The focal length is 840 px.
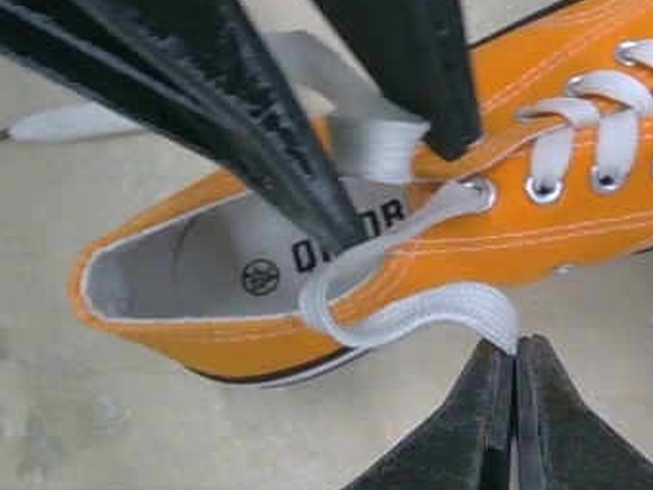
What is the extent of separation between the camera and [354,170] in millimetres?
159

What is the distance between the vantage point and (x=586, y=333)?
248mm

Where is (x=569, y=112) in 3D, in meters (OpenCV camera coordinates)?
(0.060, -0.033, 0.199)

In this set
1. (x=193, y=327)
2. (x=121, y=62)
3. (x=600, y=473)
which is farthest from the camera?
(x=193, y=327)

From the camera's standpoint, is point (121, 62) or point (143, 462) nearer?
point (121, 62)

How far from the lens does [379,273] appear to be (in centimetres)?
20.1

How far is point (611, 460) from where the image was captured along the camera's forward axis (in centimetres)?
8.4

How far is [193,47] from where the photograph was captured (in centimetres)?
11.5

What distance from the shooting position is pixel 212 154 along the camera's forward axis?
15.6cm

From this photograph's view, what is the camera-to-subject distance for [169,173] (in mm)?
293

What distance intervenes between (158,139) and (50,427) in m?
0.100

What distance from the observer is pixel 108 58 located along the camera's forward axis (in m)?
0.145

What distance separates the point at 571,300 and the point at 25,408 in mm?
181

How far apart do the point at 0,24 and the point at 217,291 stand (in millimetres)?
123

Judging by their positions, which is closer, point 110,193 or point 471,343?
point 471,343

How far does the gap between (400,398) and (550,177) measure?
0.098m

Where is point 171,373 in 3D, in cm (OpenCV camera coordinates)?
(-4.8, 4.2, 28.5)

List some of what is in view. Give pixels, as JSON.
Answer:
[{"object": "looped lace", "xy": [394, 310]}]
